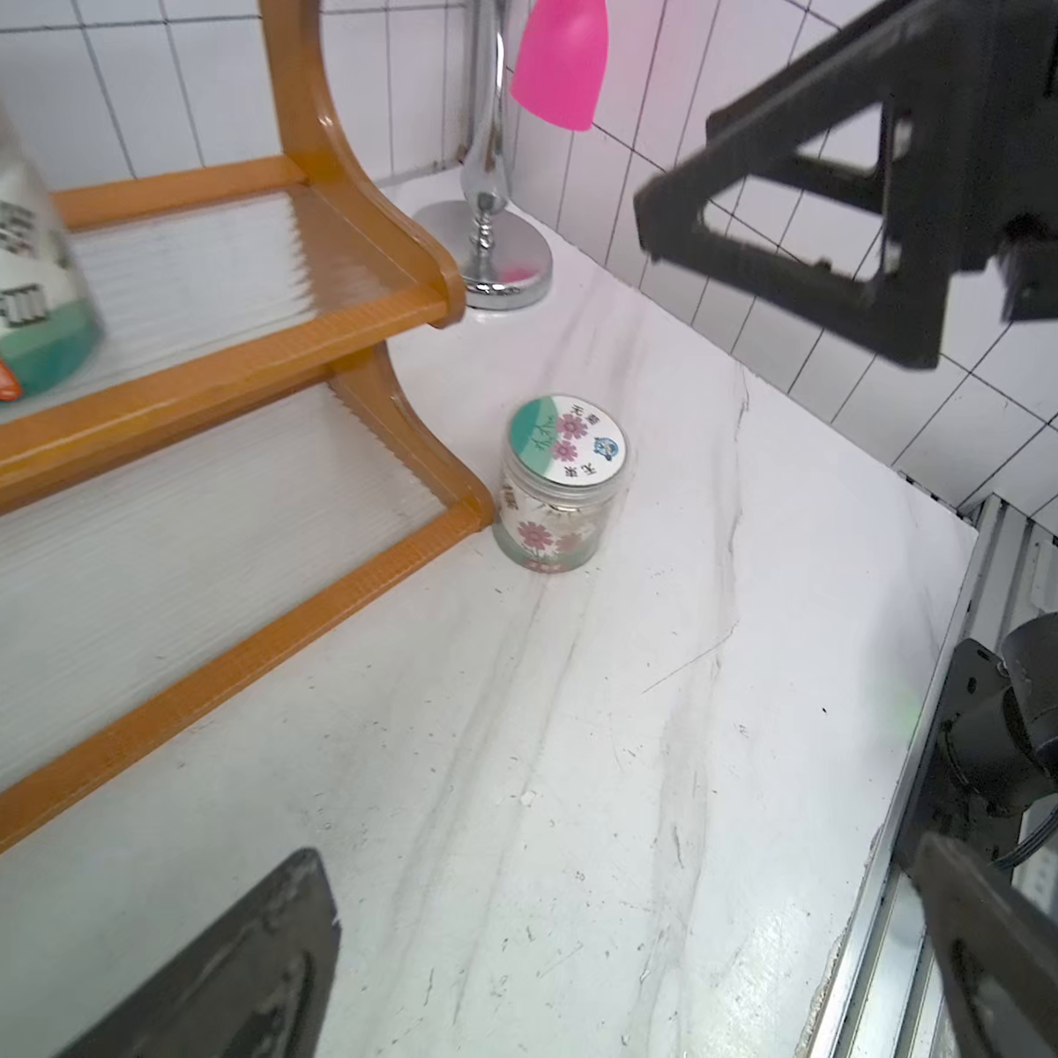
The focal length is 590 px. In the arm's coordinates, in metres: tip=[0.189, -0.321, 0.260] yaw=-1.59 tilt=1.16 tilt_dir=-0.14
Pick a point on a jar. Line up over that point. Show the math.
Jar: at (562, 453)
Going straight down, the gripper lands at: (473, 983)
Offset right in the picture ≈ 0.010 m
Offset up in the picture ≈ 0.242 m
Picture right, in the arm's axes = (cos(yaw), sin(yaw)) = (cos(-1.59), sin(-1.59)) = (-0.019, -1.000)
Picture up, in the arm's axes = (-sin(yaw), cos(yaw)) = (1.000, -0.019)
Move = offset right × picture right + offset up × picture up = 0.010 × (-0.019, -1.000) + 0.242 × (1.000, -0.019) = (0.242, -0.015) m
Goal = tip + move = (0.189, -0.321) + (0.242, -0.015) = (0.431, -0.336) m
Length of the move = √(0.242² + (-0.015)²) = 0.242 m
Lined up to begin with (within 0.02 m)? 0.242 ≥ 0.02, so no
